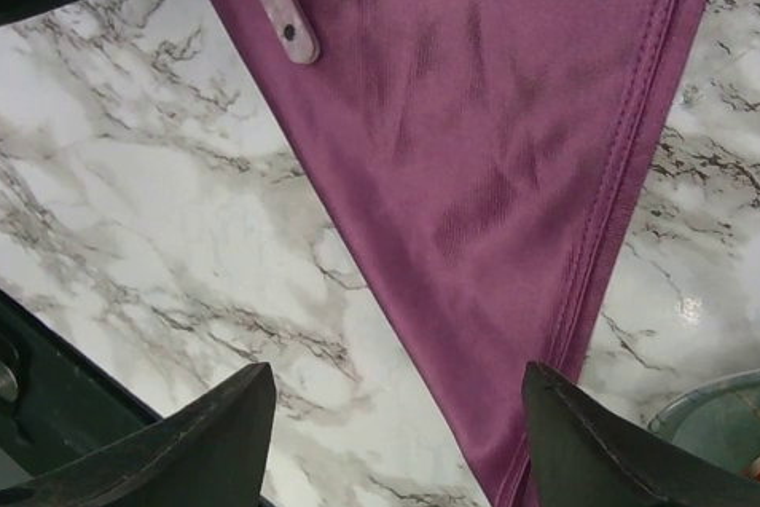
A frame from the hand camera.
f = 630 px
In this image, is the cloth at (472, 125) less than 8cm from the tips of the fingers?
No.
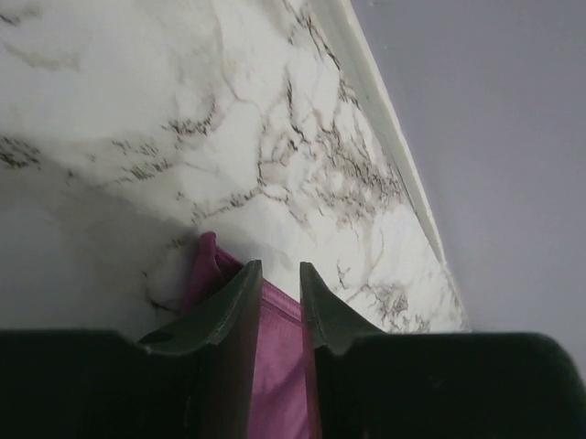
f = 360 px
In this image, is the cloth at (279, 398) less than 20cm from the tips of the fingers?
Yes.
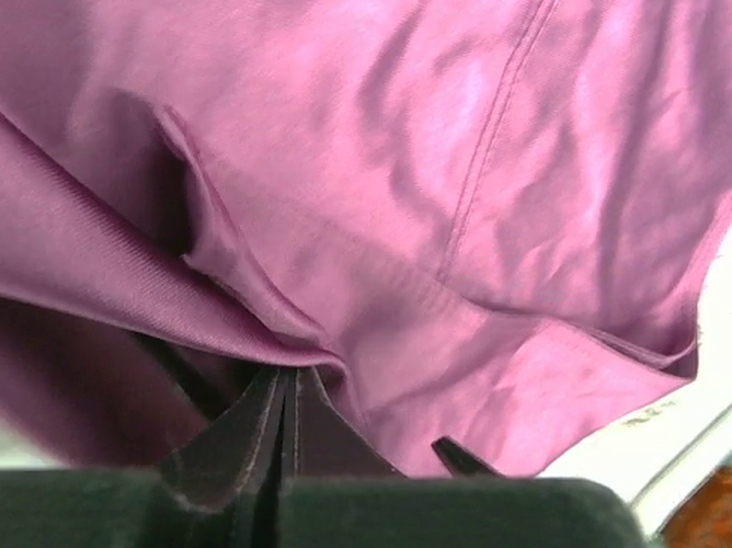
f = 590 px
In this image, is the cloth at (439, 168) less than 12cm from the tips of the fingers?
Yes.
